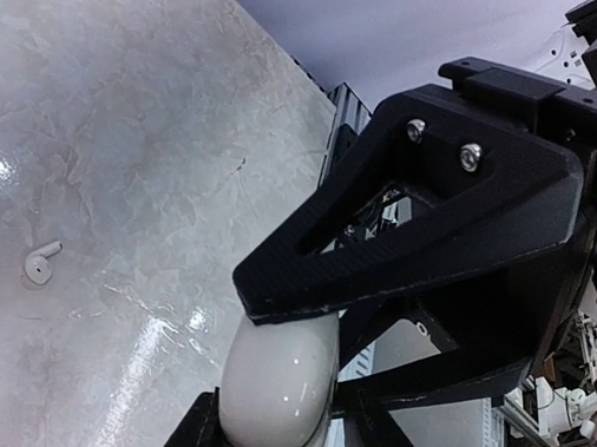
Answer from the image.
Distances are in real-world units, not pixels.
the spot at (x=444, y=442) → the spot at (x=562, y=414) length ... 49.3 centimetres
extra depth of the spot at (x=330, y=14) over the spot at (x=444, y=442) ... 9.0 centimetres
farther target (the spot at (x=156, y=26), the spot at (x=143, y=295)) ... The spot at (x=156, y=26)
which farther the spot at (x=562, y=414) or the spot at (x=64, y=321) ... The spot at (x=562, y=414)
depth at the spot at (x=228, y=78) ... 42.9 centimetres
